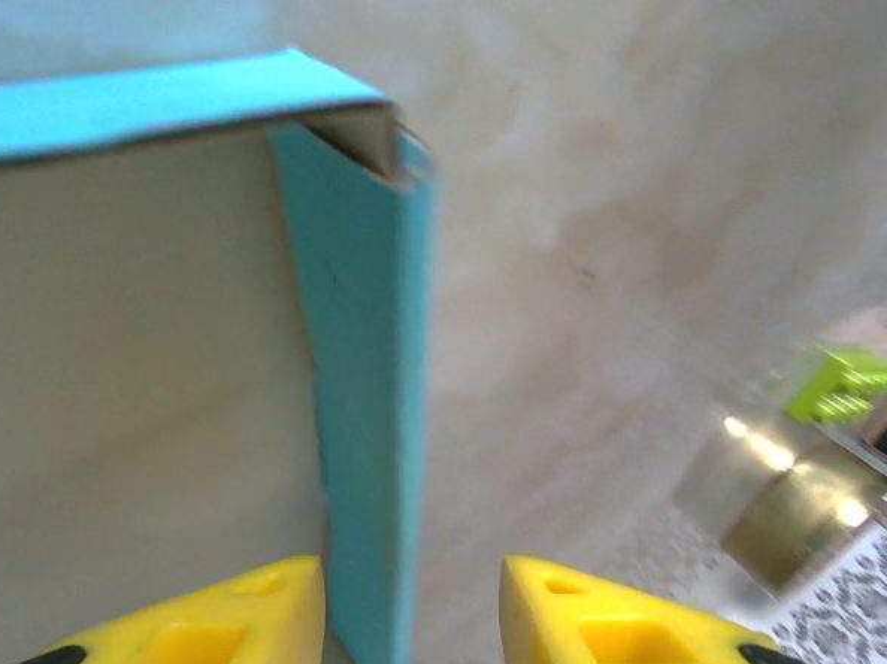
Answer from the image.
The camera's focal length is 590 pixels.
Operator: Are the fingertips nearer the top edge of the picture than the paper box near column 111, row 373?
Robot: no
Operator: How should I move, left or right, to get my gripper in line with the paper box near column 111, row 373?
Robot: left
